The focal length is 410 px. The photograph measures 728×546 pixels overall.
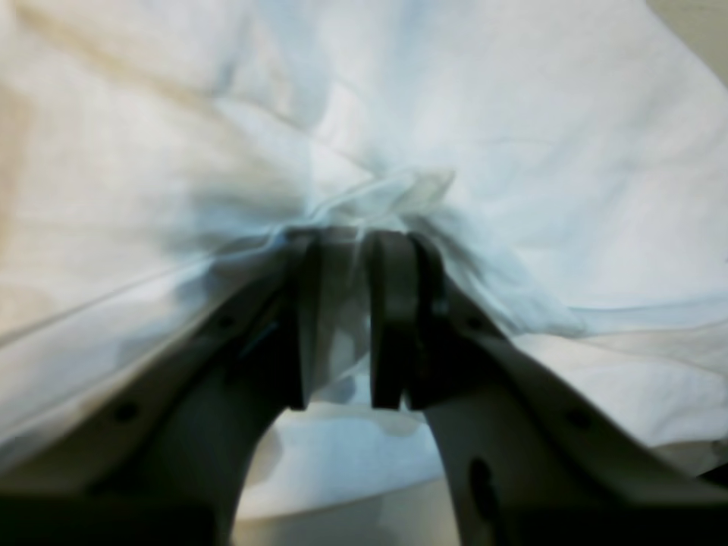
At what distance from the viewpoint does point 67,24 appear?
0.083m

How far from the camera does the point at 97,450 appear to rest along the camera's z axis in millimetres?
55

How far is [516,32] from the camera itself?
5.19 inches

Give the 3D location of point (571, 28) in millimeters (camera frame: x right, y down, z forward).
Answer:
(69, -82, 138)

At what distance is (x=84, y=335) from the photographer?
107 millimetres

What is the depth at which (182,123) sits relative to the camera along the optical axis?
0.329 ft

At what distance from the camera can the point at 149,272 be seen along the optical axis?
108 millimetres

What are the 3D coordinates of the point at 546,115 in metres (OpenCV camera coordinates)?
(0.063, -0.054, 0.142)

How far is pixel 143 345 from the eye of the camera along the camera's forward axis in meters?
0.109

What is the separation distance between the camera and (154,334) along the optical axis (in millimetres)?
108

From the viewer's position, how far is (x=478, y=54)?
130 millimetres

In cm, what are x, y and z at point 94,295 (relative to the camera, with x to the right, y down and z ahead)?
(-7.1, 0.6, 10.8)
